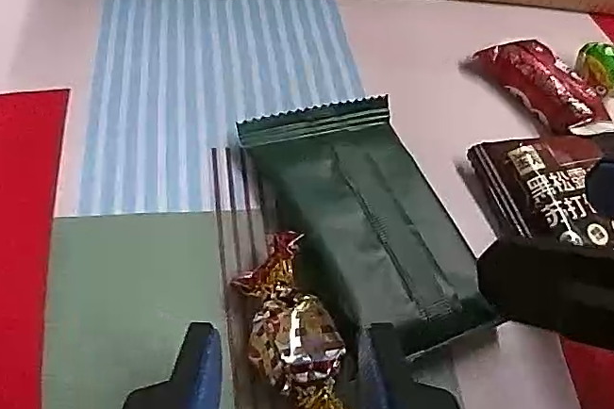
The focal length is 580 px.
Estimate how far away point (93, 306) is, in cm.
14.9
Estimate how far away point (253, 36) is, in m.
0.221
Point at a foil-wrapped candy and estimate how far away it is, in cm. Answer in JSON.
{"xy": [298, 350], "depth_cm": 13.3}
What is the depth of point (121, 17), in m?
0.221
